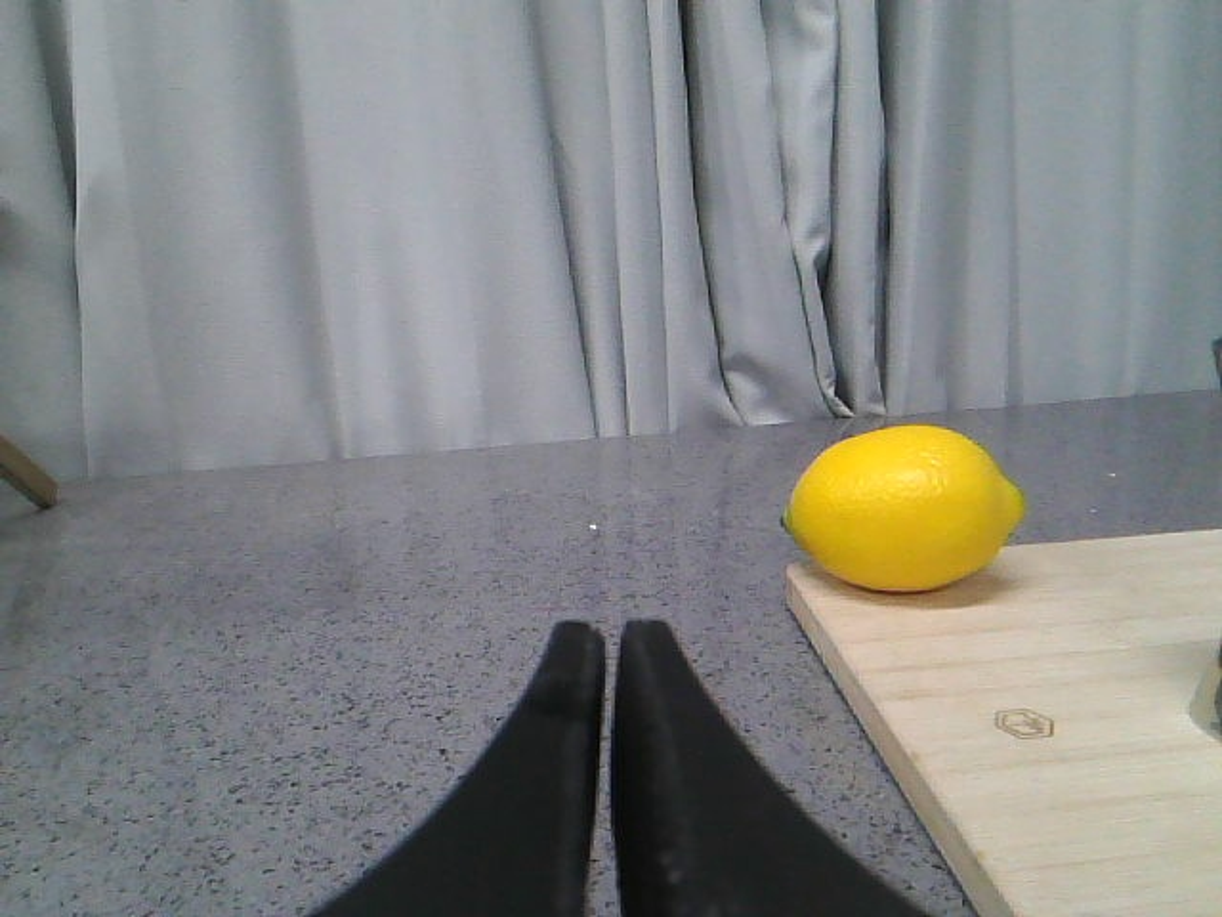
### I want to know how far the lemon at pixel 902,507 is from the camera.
About 0.356 m

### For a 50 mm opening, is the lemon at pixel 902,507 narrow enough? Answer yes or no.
No

